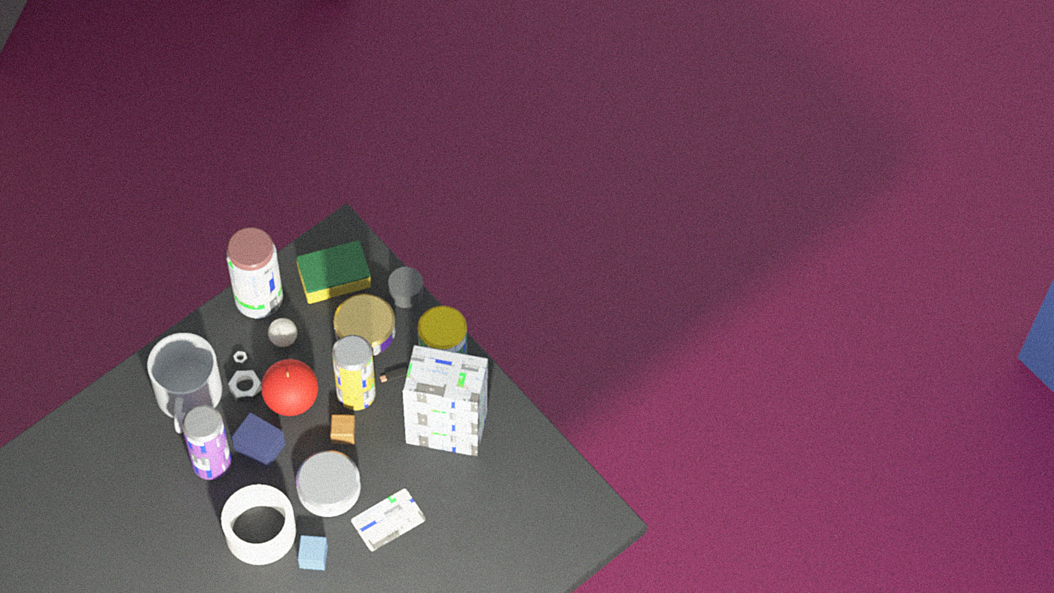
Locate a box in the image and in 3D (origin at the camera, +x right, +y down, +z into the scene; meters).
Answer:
[446, 400], at (-0.106, 0.137, 3.136)

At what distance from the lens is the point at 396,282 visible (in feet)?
11.024

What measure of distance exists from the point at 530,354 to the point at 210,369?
3.621ft

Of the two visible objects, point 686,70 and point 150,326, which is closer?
point 150,326

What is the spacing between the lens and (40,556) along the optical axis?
3.196m

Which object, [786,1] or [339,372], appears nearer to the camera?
[339,372]

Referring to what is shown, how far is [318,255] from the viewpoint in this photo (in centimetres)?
337.5

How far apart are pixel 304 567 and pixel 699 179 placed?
156.9cm

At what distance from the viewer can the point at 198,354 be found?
10.840ft

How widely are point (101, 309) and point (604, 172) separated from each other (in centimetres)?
97.0

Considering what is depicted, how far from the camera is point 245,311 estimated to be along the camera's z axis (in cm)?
335.4

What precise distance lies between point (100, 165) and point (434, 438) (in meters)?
1.487

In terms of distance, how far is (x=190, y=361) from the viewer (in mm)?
3329

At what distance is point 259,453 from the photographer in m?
3.225

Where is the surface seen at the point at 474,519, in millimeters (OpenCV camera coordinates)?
(-71, 302, 3233)

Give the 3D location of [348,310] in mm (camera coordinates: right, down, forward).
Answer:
(-249, 19, 3336)

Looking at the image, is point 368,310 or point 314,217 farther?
point 314,217

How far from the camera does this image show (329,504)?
126.02 inches

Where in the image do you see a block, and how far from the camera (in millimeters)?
[312, 552], 3171 millimeters
